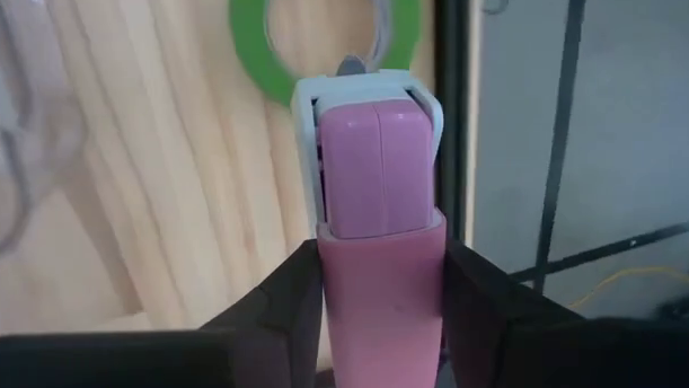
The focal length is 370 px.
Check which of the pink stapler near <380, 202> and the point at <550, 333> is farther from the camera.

pink stapler near <380, 202>

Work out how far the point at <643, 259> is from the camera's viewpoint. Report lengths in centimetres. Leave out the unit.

194.5

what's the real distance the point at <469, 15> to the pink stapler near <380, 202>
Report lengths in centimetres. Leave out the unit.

23.8

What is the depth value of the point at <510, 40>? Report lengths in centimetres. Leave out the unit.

127.3

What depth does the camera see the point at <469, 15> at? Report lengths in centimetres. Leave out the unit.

26.6

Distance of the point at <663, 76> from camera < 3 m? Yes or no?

yes

